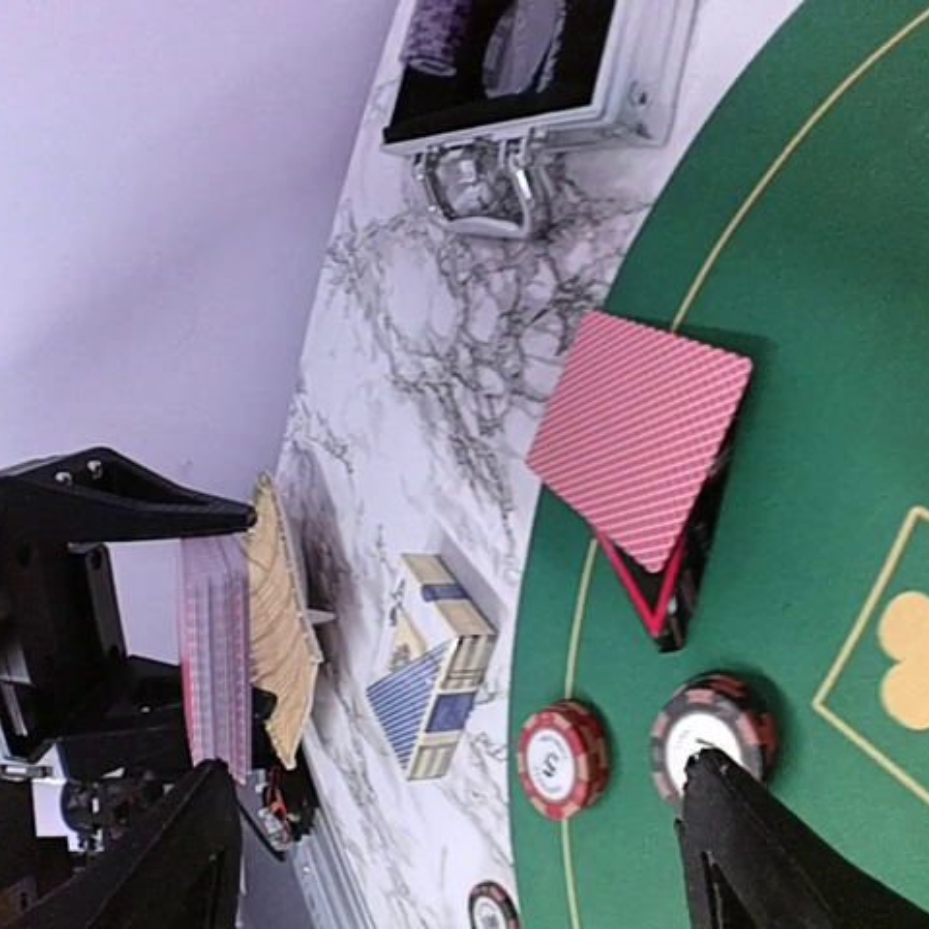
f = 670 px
L/R of the red-backed card seen at 647,397 w.r.t. gripper = Right.
estimated depth of the red-backed card seen at 647,397 = 196 millimetres.
in-hand camera vertical offset from the tool axis to the red-backed card seen at 647,397 = 19 millimetres up.
